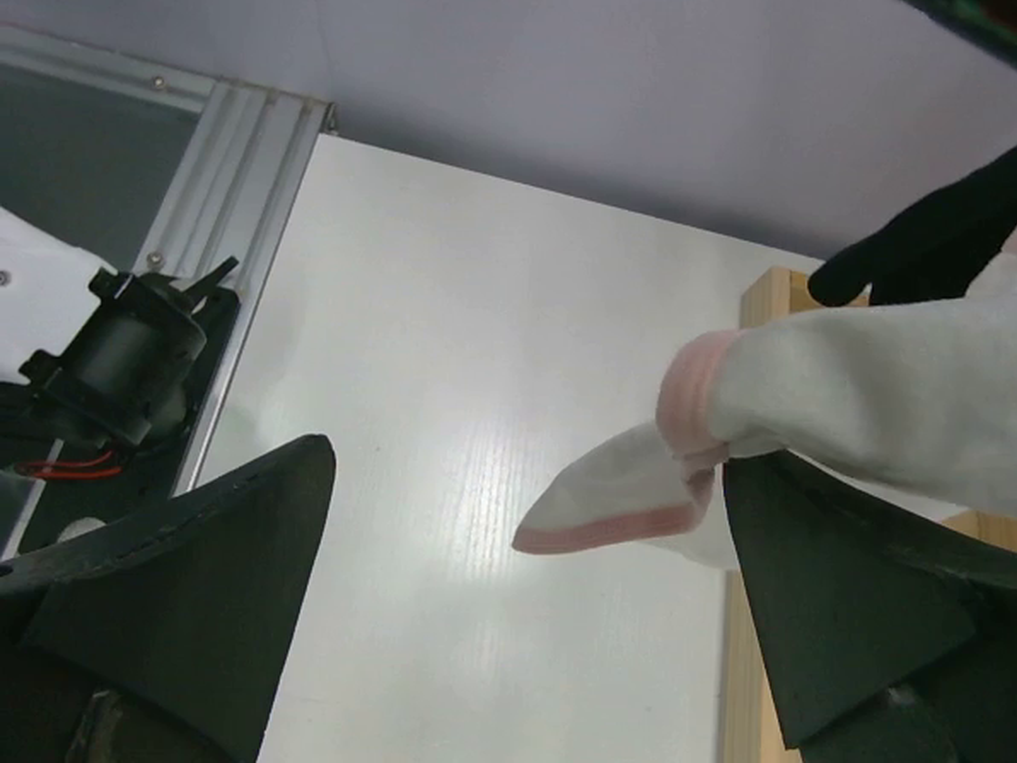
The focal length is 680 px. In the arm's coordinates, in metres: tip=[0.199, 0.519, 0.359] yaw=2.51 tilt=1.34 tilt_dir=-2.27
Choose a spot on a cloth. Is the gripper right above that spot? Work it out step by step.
Cloth: at (953, 400)
Where the gripper would land: (407, 608)
Gap right in the image ≈ 0.054 m
Gap up in the image ≈ -0.009 m, after correcting for the viewing angle (in raw pixels, the point is above the landing spot)
Image right, in the arm's axes = (cos(yaw), sin(yaw)) = (cos(2.51), sin(2.51)) = (-0.807, 0.590)
Image up, in the arm's axes = (-sin(yaw), cos(yaw)) = (-0.590, -0.807)
Move = gap right * image right + gap up * image up = 0.054 * (-0.807, 0.590) + (-0.009) * (-0.590, -0.807) = (-0.038, 0.039) m
Target = tip + move = (0.199, 0.519) + (-0.038, 0.039) = (0.161, 0.558) m
Length of the move = sqrt((-0.038)^2 + 0.039^2) = 0.054 m
Lined up (within 0.02 m)? 0.054 >= 0.02, so no
